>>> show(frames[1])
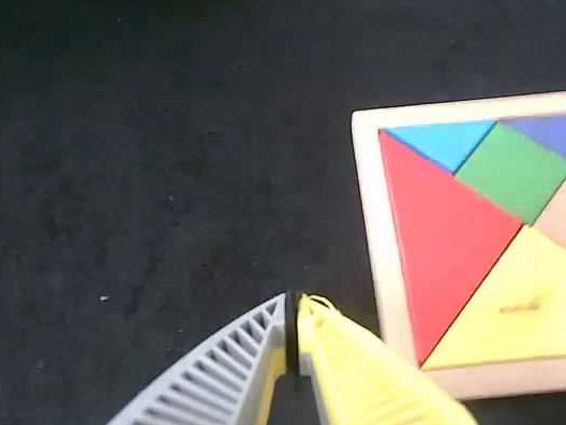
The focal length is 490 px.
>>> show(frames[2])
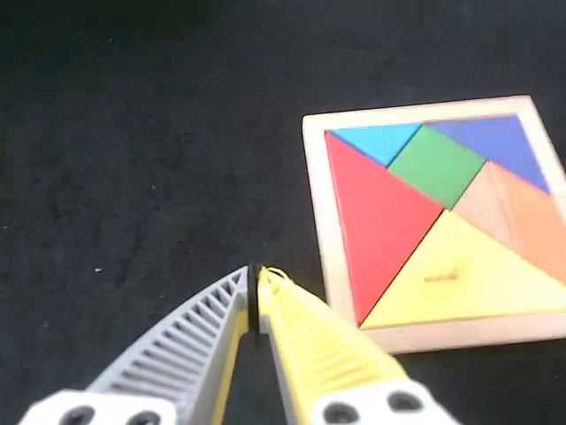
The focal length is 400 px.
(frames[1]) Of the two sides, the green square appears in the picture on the right.
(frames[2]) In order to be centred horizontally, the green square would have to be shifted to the left.
